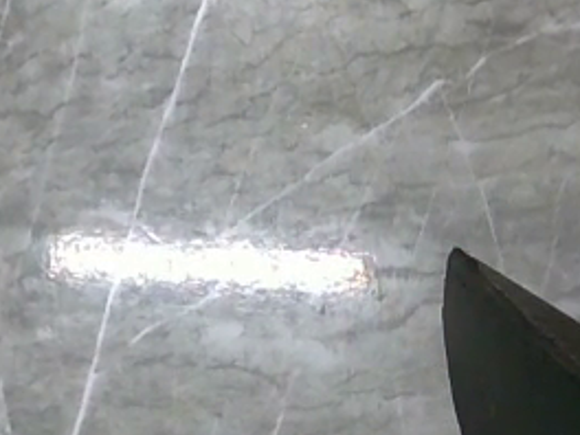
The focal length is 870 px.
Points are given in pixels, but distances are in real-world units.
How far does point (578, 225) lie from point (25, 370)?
217 mm

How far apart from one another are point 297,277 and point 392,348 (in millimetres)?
40

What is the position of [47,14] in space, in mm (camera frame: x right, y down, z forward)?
(-89, -74, 308)

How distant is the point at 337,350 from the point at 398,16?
11.5cm

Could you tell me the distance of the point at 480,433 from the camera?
127 millimetres

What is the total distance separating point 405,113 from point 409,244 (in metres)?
0.043

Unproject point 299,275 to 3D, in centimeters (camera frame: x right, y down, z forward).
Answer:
(0.3, 2.0, 30.1)

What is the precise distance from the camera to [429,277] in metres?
0.287

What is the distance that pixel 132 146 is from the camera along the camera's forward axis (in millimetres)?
309

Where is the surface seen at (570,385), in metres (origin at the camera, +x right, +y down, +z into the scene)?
(0.029, 0.017, 0.092)

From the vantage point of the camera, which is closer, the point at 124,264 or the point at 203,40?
the point at 203,40

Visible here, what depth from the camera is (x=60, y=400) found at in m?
0.343

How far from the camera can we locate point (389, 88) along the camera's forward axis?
0.910 ft

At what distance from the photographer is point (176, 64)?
0.974 ft

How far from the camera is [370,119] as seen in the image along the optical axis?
0.923 ft

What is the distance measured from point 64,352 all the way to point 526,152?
189 mm

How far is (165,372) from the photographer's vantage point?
325 millimetres

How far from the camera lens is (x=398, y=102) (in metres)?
0.278

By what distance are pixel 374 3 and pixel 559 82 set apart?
0.061 metres
